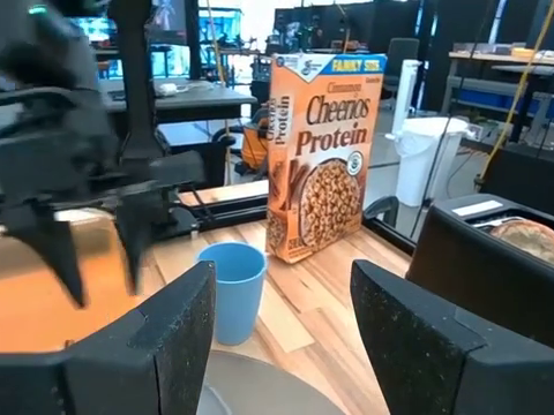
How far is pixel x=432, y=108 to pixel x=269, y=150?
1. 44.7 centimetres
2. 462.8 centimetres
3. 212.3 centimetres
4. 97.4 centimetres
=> 2
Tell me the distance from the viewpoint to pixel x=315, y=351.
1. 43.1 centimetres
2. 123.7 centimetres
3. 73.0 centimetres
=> 1
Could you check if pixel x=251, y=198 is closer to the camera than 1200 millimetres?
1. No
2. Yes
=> 2
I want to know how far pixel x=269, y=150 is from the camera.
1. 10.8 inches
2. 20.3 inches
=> 2
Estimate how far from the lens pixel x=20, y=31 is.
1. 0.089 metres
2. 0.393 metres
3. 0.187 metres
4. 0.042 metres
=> 3
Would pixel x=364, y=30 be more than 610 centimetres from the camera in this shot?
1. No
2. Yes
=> 1
